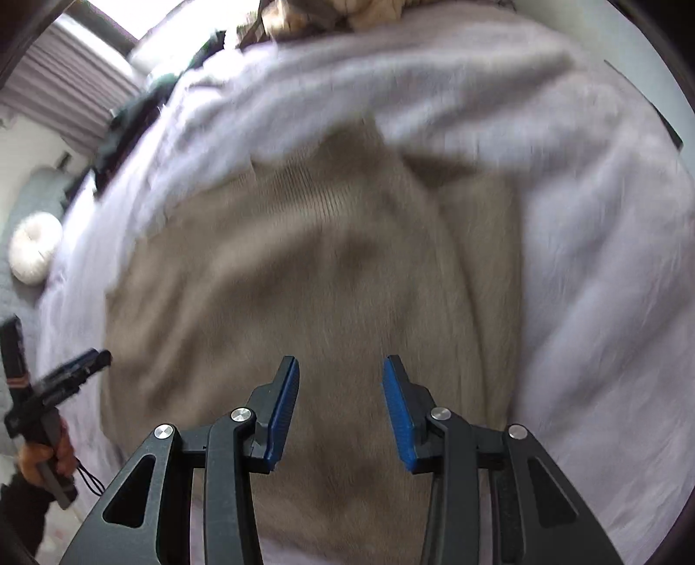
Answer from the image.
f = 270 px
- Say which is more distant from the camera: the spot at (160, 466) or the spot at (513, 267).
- the spot at (513, 267)
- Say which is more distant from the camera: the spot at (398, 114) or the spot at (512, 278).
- the spot at (398, 114)
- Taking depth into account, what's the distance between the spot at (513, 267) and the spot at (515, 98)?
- 132 millimetres
